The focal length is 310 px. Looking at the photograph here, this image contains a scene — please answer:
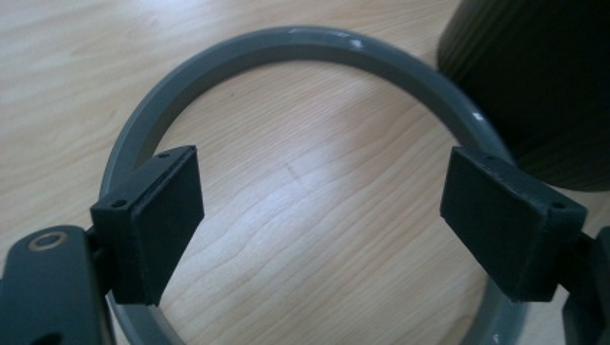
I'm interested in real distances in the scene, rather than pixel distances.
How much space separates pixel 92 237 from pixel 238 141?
0.477 ft

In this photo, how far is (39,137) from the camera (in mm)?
195

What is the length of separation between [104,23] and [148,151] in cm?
12.5

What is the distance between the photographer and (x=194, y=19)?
252 millimetres

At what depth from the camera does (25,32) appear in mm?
226

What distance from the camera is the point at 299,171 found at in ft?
0.682

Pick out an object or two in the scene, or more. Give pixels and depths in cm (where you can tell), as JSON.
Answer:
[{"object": "bin", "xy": [535, 79], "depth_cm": 18.1}, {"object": "ring", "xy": [302, 45]}]

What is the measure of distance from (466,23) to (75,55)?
0.284 meters

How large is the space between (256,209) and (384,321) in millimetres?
99

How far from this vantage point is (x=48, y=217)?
0.581ft

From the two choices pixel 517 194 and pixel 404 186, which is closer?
pixel 517 194

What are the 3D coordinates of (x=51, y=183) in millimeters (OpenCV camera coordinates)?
(-152, 6, 185)

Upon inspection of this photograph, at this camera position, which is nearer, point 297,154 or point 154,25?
point 297,154

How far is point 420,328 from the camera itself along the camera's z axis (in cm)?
17.8

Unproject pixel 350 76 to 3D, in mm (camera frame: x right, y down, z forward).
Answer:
(36, -76, 247)

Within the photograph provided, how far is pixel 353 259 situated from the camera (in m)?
0.189

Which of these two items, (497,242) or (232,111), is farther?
(232,111)

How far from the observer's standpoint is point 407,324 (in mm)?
179
